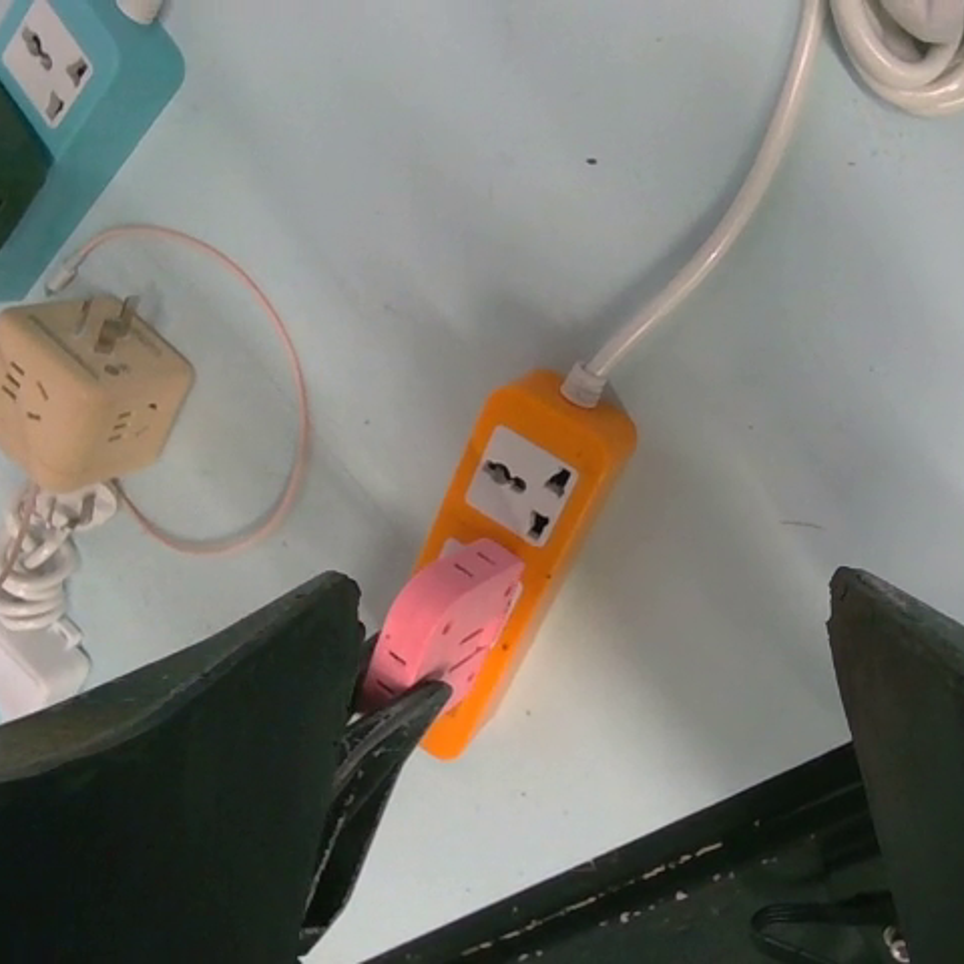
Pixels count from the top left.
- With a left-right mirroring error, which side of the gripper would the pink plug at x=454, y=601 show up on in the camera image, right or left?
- right
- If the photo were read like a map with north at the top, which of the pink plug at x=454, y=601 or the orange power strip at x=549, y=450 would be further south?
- the pink plug
